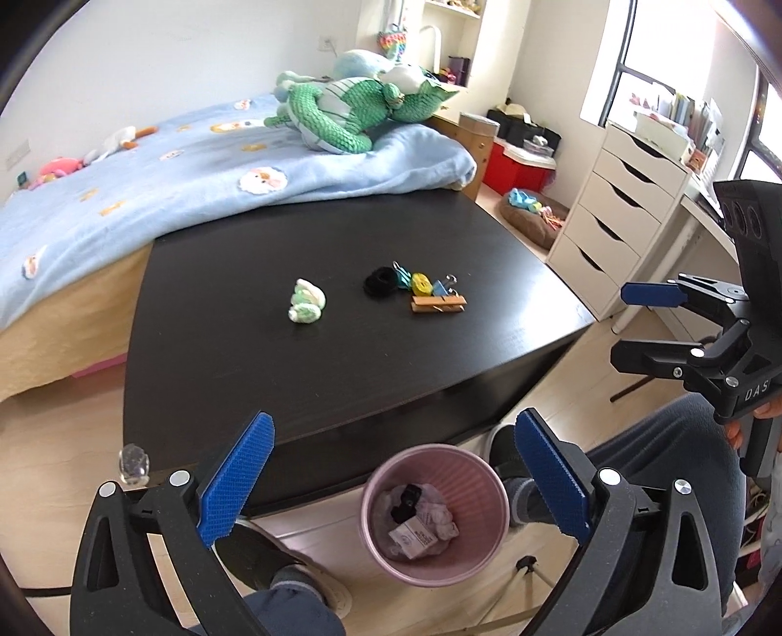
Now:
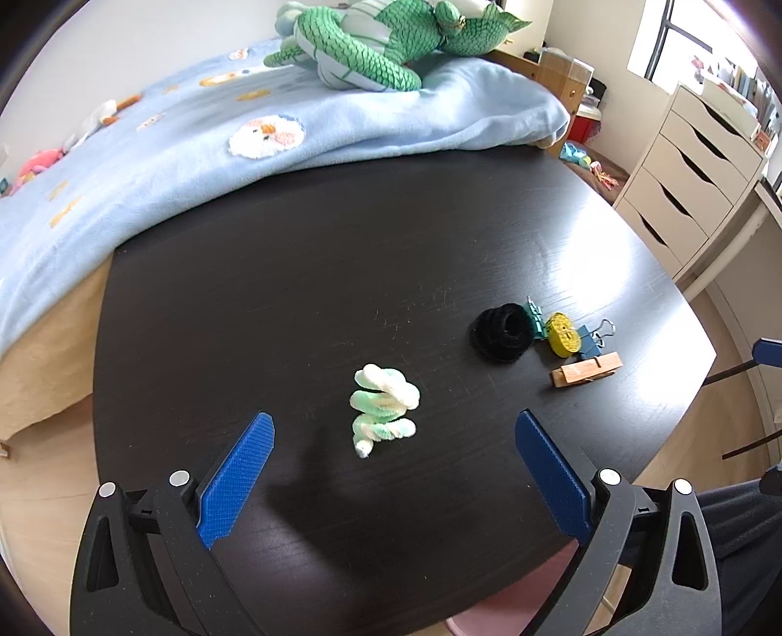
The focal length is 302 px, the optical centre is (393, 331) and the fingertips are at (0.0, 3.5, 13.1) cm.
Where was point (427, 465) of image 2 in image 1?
[326, 336]
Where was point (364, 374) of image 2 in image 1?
[297, 281]
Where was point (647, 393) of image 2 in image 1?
[494, 325]
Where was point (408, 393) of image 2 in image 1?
[317, 291]
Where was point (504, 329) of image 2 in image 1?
[378, 277]
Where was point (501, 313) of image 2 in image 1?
[378, 270]
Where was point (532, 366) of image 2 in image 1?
[399, 301]
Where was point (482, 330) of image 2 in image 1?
[368, 280]
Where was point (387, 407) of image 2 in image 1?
[306, 296]
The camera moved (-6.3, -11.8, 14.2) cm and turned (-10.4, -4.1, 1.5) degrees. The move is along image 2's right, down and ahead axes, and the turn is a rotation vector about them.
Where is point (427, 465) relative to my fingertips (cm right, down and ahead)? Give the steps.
In image 1: (326, 336)
Lens distortion: small
Without the rotation = (326, 336) rotated by (10.4, 4.1, -1.5) degrees = (347, 282)
Parallax in y = 282 - 465 = -183 px
Pixels from centre = 282 - 331 = -49 px
Depth = (focal length * move down - pixels from centre * move ahead) / parallax = (302 * (-11.8) - (-49) * 14.2) / (-183) = (-3563.6 - (-695.8)) / (-183) = -2867.8 / (-183) = 15.7 cm
Right of the camera ≈ 1.9 cm
Down from the camera ≈ 7.4 cm
Offset = (right, down, depth) - fingertips = (1.9, 7.4, 15.7) - (0.0, 3.5, 13.1) = (1.9, 3.9, 2.6) cm
Would the fingertips close on that exact spot? no
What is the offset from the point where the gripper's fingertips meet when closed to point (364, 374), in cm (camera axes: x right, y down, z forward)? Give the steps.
In image 1: (297, 281)
Lens distortion: small
Without the rotation = (297, 281) rotated by (10.4, 4.1, -1.5) degrees = (314, 226)
Parallax in y = 226 - 374 = -148 px
Pixels from centre = 226 - 331 = -105 px
Depth = (focal length * move down - pixels from centre * move ahead) / parallax = (302 * (-11.8) - (-105) * 14.2) / (-148) = (-3563.6 - (-1491)) / (-148) = -2072.6 / (-148) = 14.0 cm
Right of the camera = (x - centre x) * depth / focal length = (364 - 393) * 14.0 / 302 = -1.3 cm
Down from the camera = (y - centre y) * depth / focal length = (374 - 331) * 14.0 / 302 = 2.0 cm
Offset = (right, down, depth) - fingertips = (-1.3, 2.0, 14.0) - (0.0, 3.5, 13.1) = (-1.3, -1.5, 0.9) cm
Would the fingertips close on that exact spot? maybe
